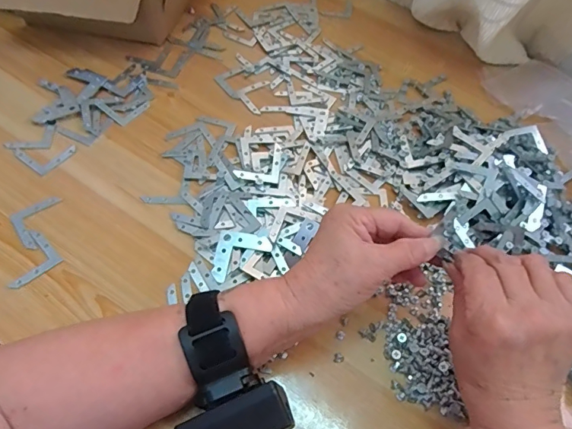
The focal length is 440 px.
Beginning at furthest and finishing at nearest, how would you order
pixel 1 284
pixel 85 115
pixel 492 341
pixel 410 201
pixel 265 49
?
1. pixel 265 49
2. pixel 85 115
3. pixel 410 201
4. pixel 1 284
5. pixel 492 341

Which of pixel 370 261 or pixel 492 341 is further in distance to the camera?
pixel 370 261

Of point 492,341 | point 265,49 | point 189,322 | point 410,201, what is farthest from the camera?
point 265,49

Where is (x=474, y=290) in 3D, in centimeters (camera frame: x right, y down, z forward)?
(11.3, 4.6, 25.8)

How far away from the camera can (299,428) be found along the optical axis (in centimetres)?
30.1

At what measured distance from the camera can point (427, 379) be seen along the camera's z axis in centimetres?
32.1

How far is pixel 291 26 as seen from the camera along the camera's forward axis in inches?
22.80

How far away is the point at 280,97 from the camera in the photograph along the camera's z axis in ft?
1.635

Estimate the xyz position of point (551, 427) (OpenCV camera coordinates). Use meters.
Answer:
(0.153, 0.123, 0.242)

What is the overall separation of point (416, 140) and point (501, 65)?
0.193 metres

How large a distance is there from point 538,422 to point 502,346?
51 mm

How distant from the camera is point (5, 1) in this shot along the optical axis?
0.483 metres

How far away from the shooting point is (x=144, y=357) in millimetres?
260

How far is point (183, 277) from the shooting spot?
35.9 centimetres

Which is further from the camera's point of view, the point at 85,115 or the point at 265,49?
the point at 265,49

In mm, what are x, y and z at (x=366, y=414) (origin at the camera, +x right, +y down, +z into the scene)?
(59, 147, 310)

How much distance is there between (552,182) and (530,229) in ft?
0.189

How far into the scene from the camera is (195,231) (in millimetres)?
384

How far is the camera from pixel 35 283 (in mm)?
351

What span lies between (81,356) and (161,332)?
0.048m

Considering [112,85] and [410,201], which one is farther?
[112,85]

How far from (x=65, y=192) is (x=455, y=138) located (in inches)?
15.00

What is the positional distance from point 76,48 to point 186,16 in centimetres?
14.2
